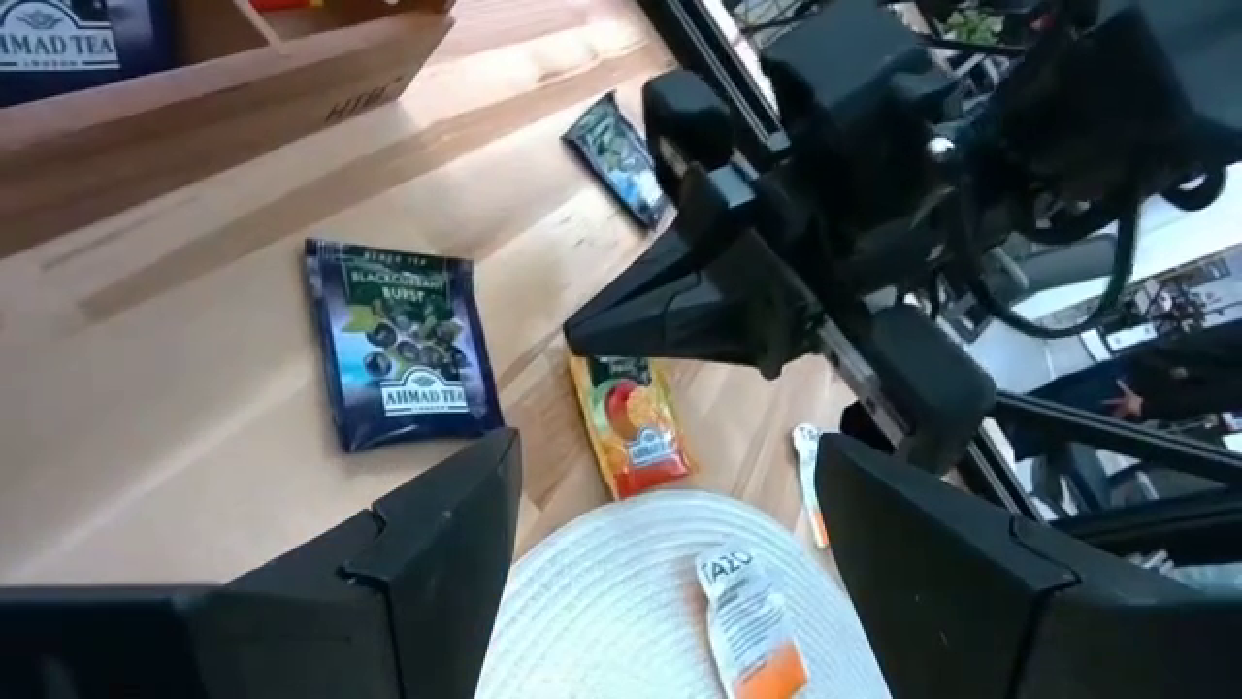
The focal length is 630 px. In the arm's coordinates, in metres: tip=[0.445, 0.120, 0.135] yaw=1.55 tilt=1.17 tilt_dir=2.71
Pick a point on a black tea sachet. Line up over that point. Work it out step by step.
Black tea sachet: at (412, 385)
Where the gripper would land: (364, 611)
Gap right in the image ≈ -0.007 m (measured in the arm's xy plane; from this camera angle, the point appears right of the landing spot)
Gap up in the image ≈ 0.071 m
Image right, in the arm's axes = (cos(yaw), sin(yaw)) = (cos(1.55), sin(1.55)) = (0.021, 1.000)
Image up, in the arm's axes = (-sin(yaw), cos(yaw)) = (-1.000, 0.021)
Move = gap right * image right + gap up * image up = -0.007 * (0.021, 1.000) + 0.071 * (-1.000, 0.021) = (-0.071, -0.006) m
Target = tip + move = (0.445, 0.120) + (-0.071, -0.006) = (0.374, 0.114) m
Length of the move = sqrt((-0.071)^2 + (-0.006)^2) = 0.071 m
Lined up before moving (within 0.02 m)? 0.071 >= 0.02, so no
